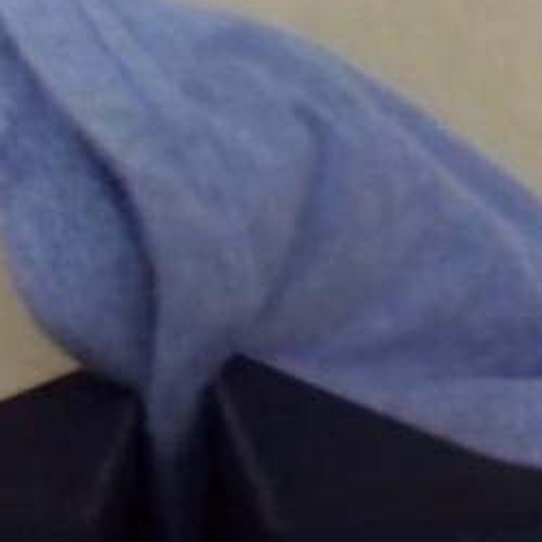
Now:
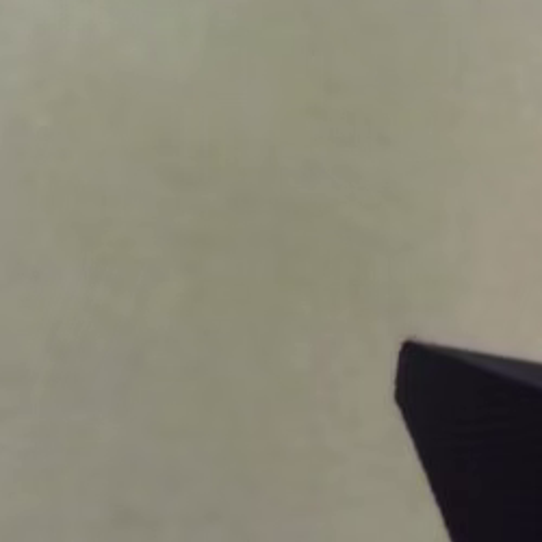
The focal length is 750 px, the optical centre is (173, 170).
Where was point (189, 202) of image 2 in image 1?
out of view
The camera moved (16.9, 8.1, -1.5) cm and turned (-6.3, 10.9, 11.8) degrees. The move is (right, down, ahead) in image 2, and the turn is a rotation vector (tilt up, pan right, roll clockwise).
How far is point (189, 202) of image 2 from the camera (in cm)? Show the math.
Match in image 1: out of view, so can't triangulate
Estimated depth ≈ 28.7 cm
